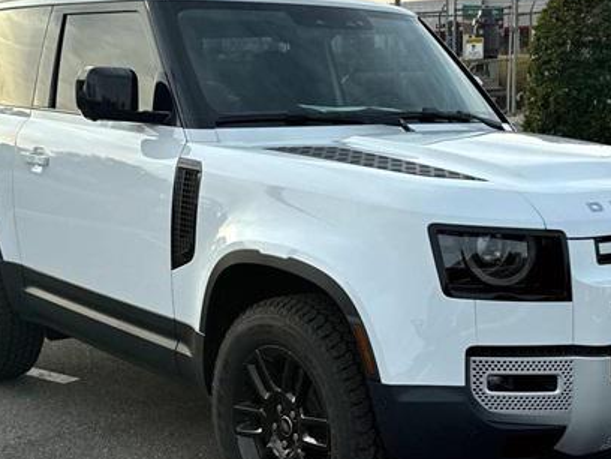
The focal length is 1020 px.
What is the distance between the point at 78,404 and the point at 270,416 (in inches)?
80.4

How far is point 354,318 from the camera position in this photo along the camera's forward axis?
3147 millimetres

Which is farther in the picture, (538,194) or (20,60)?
(20,60)

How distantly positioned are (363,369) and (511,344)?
1.59ft

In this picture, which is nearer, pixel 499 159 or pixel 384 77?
pixel 499 159

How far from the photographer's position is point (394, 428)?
3085mm

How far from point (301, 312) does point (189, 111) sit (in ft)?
3.53

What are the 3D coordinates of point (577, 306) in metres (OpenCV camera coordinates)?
(0.81, 0.23, 2.97)

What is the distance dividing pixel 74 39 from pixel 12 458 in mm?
1942

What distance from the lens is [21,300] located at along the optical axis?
202 inches

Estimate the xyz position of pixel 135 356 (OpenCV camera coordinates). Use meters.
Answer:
(-0.72, 0.54, 4.32)

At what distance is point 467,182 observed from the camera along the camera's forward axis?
3119 millimetres

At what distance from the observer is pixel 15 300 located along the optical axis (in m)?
5.20

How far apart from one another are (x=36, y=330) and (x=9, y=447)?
0.92m

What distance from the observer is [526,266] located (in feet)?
9.84

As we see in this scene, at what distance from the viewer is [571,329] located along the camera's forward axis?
298 cm

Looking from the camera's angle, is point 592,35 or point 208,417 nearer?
point 208,417

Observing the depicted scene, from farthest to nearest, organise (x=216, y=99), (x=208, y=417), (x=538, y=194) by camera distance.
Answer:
(x=208, y=417) → (x=216, y=99) → (x=538, y=194)

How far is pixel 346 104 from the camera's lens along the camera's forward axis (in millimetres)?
4381

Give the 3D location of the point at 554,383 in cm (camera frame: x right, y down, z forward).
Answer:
(75, 46, 300)

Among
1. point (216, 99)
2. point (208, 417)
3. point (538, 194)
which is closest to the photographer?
point (538, 194)

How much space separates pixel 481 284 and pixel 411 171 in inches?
18.7

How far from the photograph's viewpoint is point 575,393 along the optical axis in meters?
2.99
